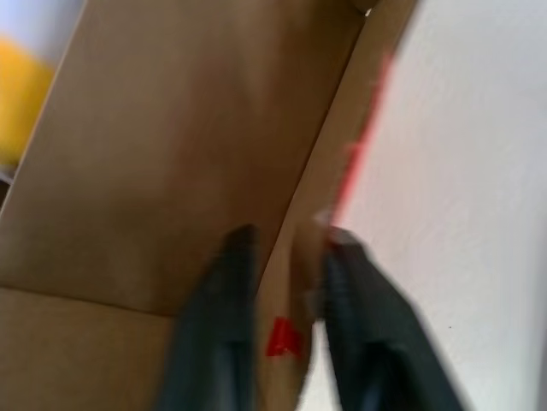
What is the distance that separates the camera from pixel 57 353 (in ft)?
0.28

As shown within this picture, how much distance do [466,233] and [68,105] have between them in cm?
15.5

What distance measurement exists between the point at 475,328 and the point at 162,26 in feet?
0.55

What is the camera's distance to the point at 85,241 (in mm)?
107

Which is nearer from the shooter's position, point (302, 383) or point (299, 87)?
point (302, 383)

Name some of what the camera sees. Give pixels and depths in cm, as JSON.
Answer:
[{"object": "red tape", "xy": [281, 336], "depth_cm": 8.0}]

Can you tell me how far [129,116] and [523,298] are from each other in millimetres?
168

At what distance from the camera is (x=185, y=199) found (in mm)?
116

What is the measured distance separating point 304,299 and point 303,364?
14 millimetres

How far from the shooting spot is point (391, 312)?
0.07 meters

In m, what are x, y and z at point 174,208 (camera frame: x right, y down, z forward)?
(-0.031, 0.001, 0.115)

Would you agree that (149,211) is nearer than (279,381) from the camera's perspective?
No

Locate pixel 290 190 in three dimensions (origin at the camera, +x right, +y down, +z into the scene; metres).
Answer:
(0.009, -0.005, 0.127)

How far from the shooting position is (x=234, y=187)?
12.2 cm

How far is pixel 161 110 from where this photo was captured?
11.4 cm

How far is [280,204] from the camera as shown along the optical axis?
0.12 meters

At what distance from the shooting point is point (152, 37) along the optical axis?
0.362 feet
